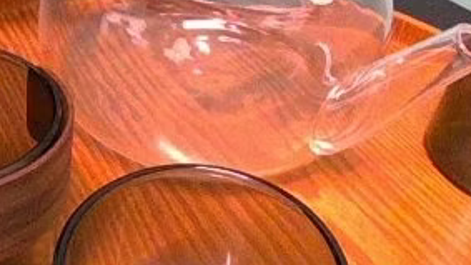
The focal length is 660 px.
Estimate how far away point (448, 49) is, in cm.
19.6
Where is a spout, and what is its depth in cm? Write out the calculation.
Position in the image: (368, 100)
Opposite edges: (381, 60), (406, 106)
Size in pixels = √((406 − 381)² + (106 − 60)²) = 52 px
True size ≈ 1.8 cm
Distance from the camera = focal length × true size / size in pixels = 660 × 1.8 / 52 = 22.8 cm
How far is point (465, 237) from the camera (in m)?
0.25
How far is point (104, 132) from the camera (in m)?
0.24
